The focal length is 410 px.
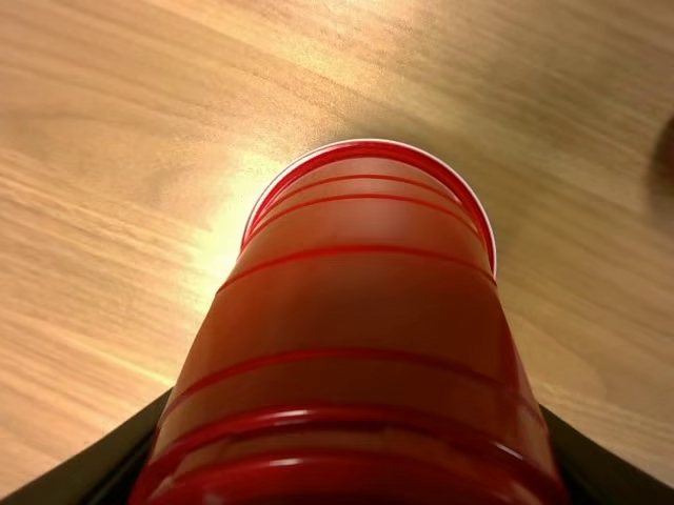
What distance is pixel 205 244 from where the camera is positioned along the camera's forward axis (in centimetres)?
17.9

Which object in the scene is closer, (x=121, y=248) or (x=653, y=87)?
(x=653, y=87)

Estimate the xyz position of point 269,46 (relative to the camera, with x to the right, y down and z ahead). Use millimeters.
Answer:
(-27, -78, 156)

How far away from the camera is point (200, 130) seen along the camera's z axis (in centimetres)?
16.6

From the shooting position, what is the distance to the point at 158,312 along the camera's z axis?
0.621 feet

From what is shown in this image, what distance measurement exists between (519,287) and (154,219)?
159 mm

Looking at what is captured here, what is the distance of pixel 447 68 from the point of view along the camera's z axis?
0.501ft

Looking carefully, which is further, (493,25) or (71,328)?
(71,328)

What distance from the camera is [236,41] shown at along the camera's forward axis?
0.513 feet

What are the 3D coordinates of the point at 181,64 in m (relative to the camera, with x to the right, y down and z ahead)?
(-0.062, -0.073, 0.160)

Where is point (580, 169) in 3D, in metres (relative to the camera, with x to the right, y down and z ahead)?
(0.093, -0.031, 0.159)

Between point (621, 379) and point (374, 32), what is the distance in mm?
180

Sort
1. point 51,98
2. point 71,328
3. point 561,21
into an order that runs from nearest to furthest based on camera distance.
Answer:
point 561,21 < point 51,98 < point 71,328

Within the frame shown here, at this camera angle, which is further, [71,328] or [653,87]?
[71,328]

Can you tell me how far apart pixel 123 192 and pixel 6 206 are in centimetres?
5.6

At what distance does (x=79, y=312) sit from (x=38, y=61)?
10.9 cm

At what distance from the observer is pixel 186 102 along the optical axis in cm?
16.4

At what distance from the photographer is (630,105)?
151mm

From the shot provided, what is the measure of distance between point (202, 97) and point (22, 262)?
116mm

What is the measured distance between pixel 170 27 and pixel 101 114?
4.5 cm

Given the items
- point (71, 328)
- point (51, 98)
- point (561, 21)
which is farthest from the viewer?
point (71, 328)

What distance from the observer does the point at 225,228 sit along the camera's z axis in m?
0.176

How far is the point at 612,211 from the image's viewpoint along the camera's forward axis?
0.162m
